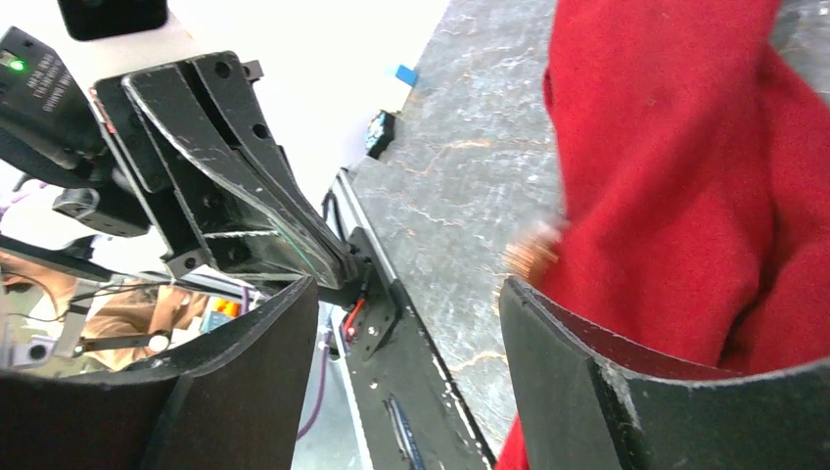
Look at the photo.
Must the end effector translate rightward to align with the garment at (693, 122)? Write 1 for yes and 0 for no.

1

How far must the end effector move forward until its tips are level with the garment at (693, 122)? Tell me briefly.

7.3 cm ahead.

